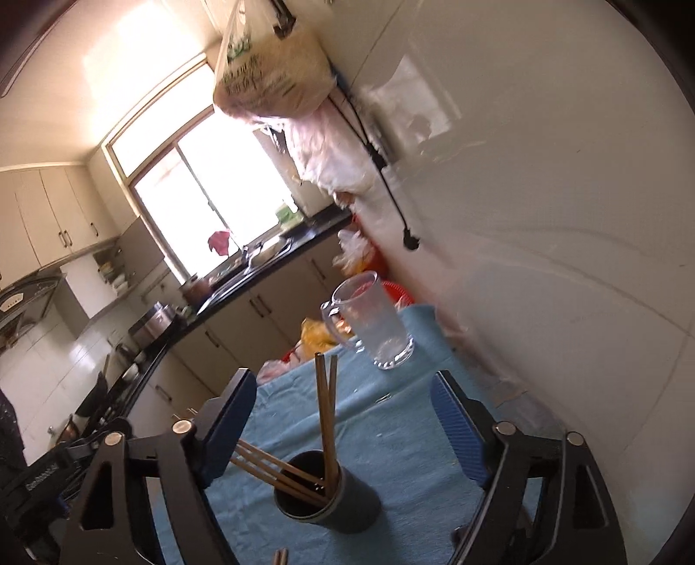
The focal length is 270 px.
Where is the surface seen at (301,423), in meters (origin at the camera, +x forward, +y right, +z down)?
(0.427, -0.072, 0.214)

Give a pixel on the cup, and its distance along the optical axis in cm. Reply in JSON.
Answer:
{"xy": [335, 500], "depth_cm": 19.0}

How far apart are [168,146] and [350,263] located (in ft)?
5.897

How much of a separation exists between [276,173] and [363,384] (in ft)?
5.820

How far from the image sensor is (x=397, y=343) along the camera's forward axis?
0.430m

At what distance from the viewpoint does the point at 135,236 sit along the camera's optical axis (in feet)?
5.387

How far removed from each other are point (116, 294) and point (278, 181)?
4.973 feet

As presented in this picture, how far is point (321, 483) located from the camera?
9.47 inches

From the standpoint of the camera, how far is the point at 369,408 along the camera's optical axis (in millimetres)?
387

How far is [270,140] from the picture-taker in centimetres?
158.8

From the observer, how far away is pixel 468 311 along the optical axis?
1.777 ft

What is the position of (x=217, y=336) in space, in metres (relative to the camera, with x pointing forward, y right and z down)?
(1.505, -0.766, 0.220)

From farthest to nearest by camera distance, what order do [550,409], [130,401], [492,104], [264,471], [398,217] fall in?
[130,401] > [398,217] > [550,409] > [264,471] > [492,104]

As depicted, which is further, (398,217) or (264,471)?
(398,217)

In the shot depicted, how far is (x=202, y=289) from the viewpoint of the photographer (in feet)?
5.788

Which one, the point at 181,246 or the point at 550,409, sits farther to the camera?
the point at 181,246

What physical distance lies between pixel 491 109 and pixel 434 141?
13.2cm

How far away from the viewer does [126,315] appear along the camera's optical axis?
1.745 metres
